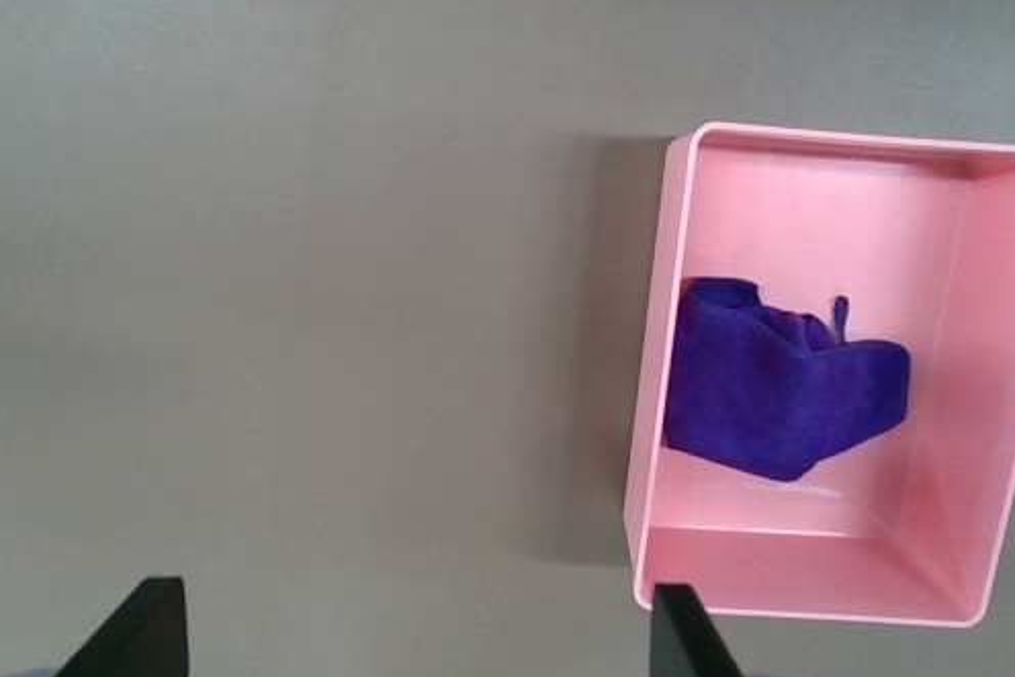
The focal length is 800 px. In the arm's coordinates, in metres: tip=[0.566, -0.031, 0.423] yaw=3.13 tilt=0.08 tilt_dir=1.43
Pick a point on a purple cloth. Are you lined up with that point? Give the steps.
Purple cloth: at (772, 395)
Where the gripper would land: (465, 278)
Error right in the image: about 0.216 m
Error up in the image: about -0.081 m
Image right, in the arm's axes = (cos(yaw), sin(yaw)) = (cos(3.13), sin(3.13)) = (-1.000, 0.012)
Image up, in the arm's axes = (-sin(yaw), cos(yaw)) = (-0.012, -1.000)
Move = error right * image right + error up * image up = 0.216 * (-1.000, 0.012) + (-0.081) * (-0.012, -1.000) = (-0.215, 0.084) m
Target = tip + move = (0.566, -0.031) + (-0.215, 0.084) = (0.351, 0.053) m
Distance to move = sqrt((-0.215)^2 + 0.084^2) = 0.231 m
Lined up (within 0.02 m)? 0.231 >= 0.02, so no
